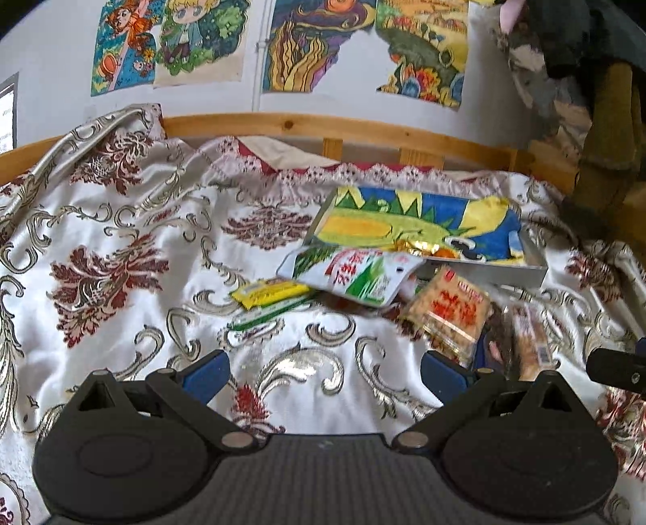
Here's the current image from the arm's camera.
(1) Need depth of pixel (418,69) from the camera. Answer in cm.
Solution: 60.2 centimetres
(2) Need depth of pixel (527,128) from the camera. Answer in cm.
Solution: 65.5 centimetres
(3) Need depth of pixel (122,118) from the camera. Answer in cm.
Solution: 41.1 centimetres
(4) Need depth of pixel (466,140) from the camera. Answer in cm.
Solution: 64.2 centimetres
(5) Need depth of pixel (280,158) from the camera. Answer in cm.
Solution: 61.5 centimetres
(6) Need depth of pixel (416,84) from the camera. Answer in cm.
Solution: 62.5 centimetres
